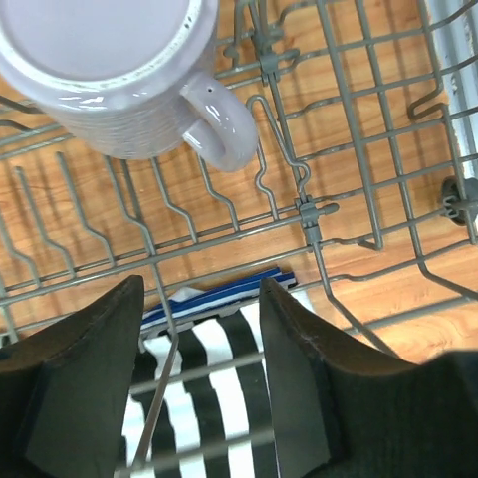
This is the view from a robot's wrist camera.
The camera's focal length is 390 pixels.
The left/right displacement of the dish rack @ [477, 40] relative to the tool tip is 0.178m right.
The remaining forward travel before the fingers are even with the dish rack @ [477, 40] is 0.181m.
